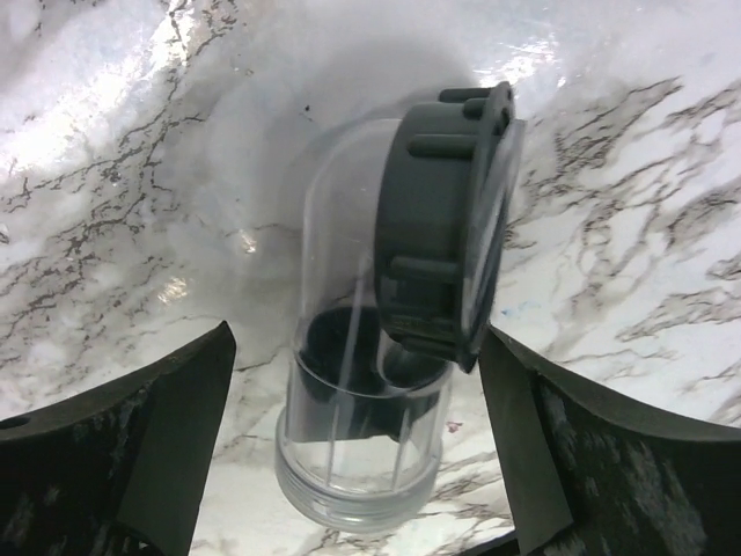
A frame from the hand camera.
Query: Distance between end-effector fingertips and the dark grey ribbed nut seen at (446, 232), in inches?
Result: 2.7 in
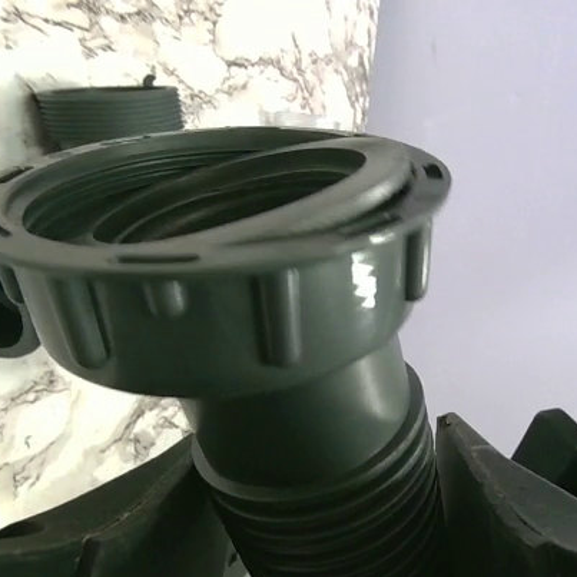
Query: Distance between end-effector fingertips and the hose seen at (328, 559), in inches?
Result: 2.0 in
